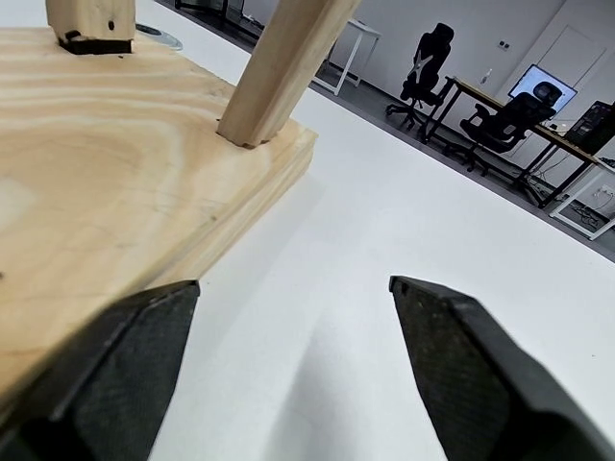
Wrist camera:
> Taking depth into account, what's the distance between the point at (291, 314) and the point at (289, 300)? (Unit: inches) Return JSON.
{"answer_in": 0.3}
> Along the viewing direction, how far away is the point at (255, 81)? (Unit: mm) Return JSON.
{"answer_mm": 148}
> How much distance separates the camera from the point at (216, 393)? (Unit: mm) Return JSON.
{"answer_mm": 104}
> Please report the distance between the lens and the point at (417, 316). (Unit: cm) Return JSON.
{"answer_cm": 8.5}
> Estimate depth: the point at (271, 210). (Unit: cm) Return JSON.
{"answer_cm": 19.2}
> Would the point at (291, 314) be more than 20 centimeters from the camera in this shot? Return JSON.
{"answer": false}
